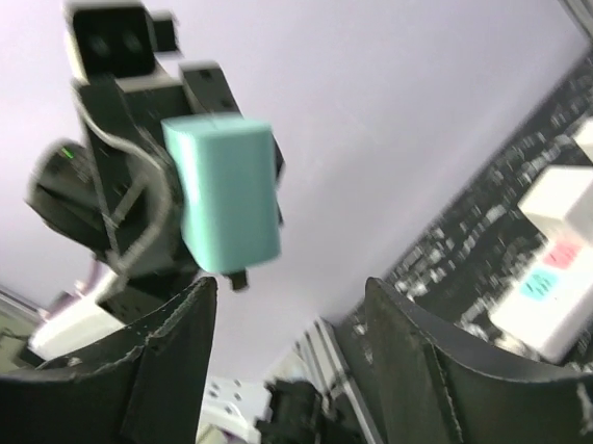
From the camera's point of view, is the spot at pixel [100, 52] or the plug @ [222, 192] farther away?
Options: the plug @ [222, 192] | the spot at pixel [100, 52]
the spot at pixel [100, 52]

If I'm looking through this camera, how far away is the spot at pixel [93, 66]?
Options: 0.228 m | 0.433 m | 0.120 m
0.228 m

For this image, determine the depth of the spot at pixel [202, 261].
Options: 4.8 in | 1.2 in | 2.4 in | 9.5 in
4.8 in

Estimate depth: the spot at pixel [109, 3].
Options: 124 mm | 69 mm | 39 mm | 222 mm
222 mm

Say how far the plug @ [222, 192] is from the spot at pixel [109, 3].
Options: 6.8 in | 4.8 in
6.8 in

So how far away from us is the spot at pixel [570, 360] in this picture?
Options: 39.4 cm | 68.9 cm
39.4 cm

